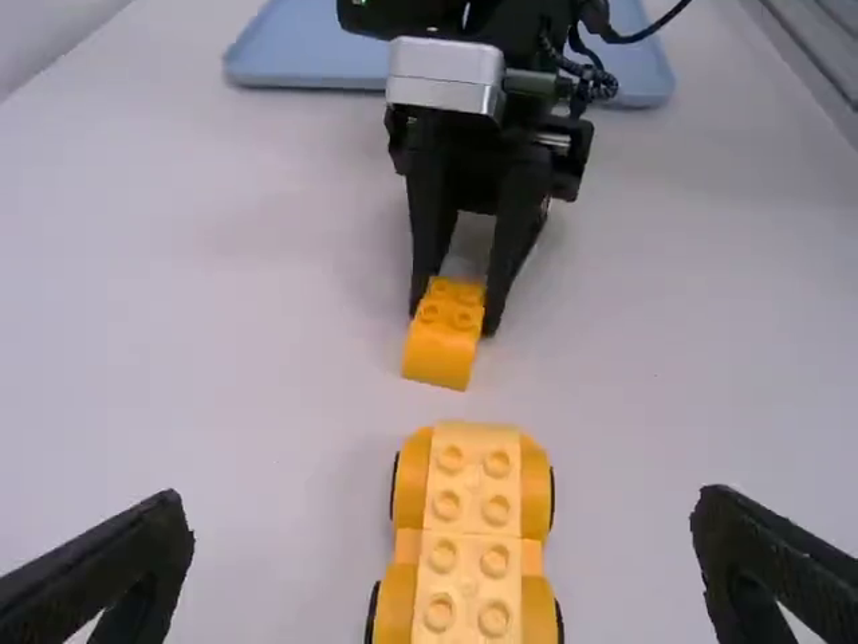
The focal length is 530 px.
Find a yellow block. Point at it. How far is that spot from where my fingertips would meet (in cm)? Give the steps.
Where the fingertips would meet: pixel (443, 517), depth ≈ 9.5 cm
Yellow block: pixel (445, 332), depth ≈ 24.1 cm
Forward = object depth − fingertip depth = 24.1 − 9.5 = 14.6 cm
Right of the fingertips ≈ 0.2 cm
Down from the fingertips ≈ -3.2 cm
Straight-line distance = √(forward² + right² + down²) = √(14.6² + 0.2² + (-3.2)²) = 14.9 cm
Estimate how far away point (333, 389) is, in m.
0.245
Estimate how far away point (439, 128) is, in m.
0.244
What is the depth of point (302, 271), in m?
0.295
